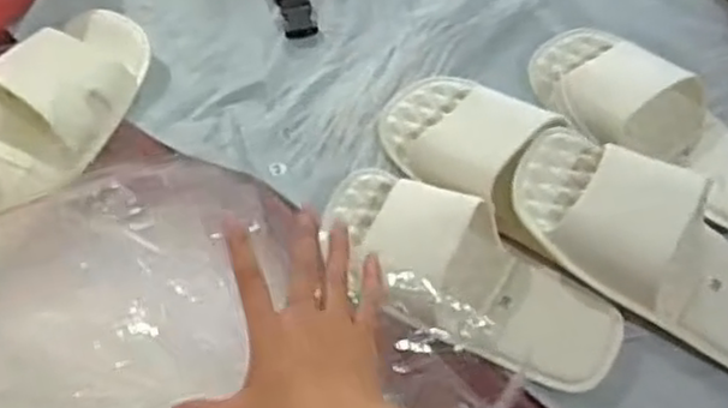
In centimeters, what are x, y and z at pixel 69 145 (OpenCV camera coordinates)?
(-23.1, -4.6, 66.7)

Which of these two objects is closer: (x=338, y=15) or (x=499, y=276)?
(x=499, y=276)

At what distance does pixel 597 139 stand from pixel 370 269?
0.205 metres

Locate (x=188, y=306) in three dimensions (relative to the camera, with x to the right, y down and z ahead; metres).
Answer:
(-0.111, 0.065, 0.537)

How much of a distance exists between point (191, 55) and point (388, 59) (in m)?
0.178

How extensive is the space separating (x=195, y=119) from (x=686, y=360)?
0.429 m

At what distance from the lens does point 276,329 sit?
49.3 cm

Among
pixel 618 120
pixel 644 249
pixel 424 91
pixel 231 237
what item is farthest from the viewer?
pixel 424 91

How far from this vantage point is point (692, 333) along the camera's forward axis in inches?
22.24

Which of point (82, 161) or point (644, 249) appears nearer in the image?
point (644, 249)

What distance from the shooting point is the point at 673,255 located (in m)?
0.570

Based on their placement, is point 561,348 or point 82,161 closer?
point 561,348

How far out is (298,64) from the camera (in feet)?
2.399

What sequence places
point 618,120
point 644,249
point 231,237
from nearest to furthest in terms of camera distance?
point 231,237 < point 644,249 < point 618,120

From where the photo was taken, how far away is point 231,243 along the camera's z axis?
512 mm

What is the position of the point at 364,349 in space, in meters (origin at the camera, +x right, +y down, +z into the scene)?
(0.000, 0.089, 0.513)

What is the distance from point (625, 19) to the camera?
29.02 inches

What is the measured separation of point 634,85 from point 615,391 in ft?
0.819

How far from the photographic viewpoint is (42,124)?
2.164 ft

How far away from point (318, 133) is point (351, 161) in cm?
3.8

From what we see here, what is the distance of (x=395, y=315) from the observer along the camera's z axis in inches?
21.15

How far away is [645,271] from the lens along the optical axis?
568mm

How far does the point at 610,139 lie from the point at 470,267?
0.141 metres
